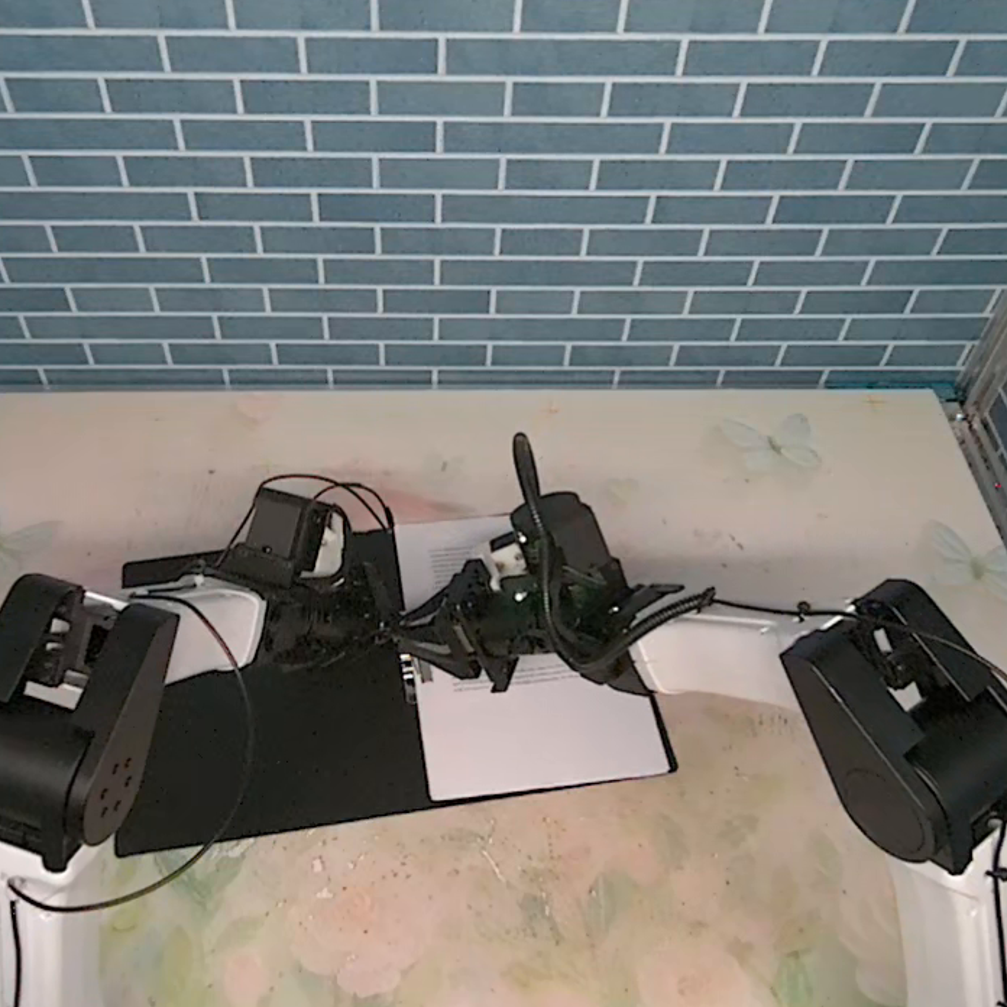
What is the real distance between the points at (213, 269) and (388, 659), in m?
0.474
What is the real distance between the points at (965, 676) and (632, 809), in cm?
40.6
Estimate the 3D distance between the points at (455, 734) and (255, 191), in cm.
56.9
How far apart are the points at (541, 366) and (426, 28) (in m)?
0.438
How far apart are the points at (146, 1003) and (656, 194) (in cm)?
86.3
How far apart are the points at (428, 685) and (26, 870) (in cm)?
47.5
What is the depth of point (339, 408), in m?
1.235
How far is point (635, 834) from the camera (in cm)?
90.7
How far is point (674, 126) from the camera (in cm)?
101.8
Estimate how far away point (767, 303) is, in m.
1.190
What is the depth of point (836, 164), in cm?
105.6
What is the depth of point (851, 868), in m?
0.890
